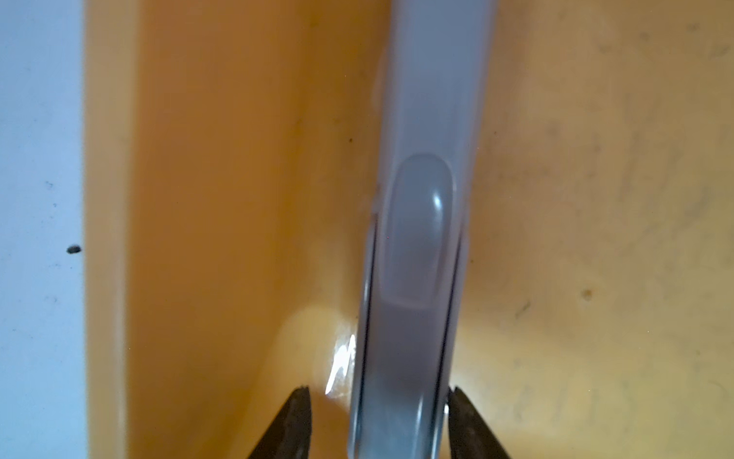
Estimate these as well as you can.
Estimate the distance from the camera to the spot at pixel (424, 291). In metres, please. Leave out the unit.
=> 0.081
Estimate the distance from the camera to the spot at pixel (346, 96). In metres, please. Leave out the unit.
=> 0.106
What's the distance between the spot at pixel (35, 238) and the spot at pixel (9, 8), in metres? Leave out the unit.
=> 0.076
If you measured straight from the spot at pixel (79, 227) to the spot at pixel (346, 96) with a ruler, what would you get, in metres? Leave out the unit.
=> 0.113
